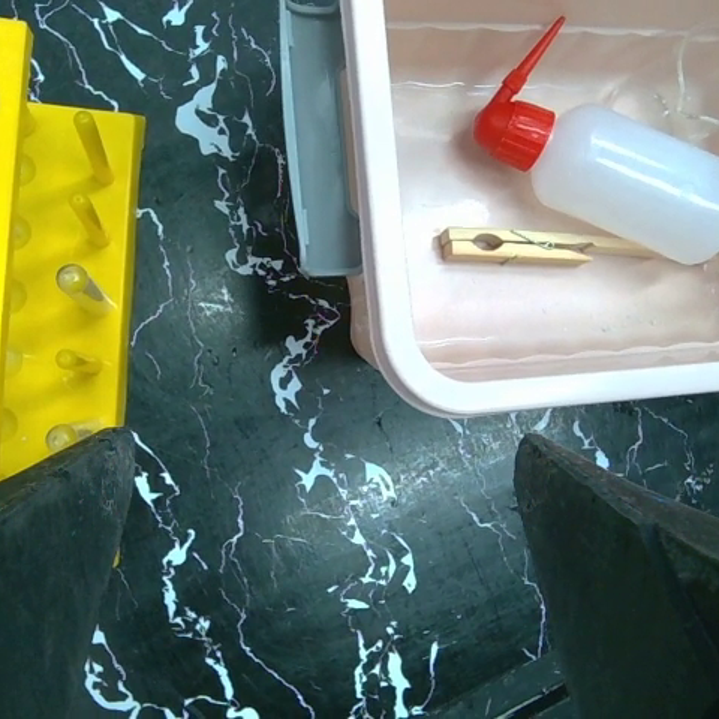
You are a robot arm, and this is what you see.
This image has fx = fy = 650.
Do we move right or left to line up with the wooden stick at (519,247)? Right
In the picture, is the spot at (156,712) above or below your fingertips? Below
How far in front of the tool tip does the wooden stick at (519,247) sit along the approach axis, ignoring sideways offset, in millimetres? 206 mm
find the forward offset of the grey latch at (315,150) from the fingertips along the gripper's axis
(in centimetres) 13.3 cm
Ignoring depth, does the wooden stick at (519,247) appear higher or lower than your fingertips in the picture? Higher
